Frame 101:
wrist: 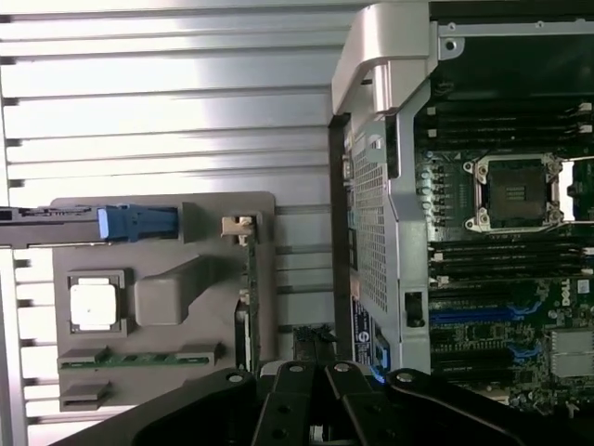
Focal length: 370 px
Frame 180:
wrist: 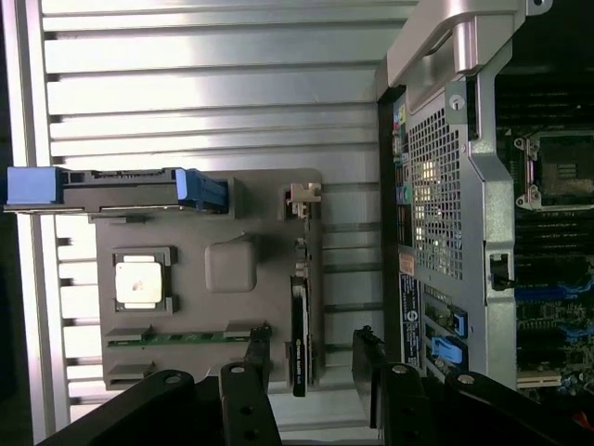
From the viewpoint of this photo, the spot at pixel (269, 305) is 35.8 cm away.
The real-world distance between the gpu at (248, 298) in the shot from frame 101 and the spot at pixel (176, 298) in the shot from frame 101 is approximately 7.5 cm.
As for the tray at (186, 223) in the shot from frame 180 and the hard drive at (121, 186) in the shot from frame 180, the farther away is the tray.
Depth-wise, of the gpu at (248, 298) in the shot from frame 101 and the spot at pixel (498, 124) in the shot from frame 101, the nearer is the gpu at (248, 298) in the shot from frame 101.
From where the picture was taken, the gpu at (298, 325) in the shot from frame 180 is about 28.3 cm away.
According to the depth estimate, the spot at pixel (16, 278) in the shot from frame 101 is 36.3 cm from the camera.
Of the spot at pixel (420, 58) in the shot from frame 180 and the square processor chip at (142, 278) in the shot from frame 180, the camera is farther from the square processor chip at (142, 278) in the shot from frame 180.
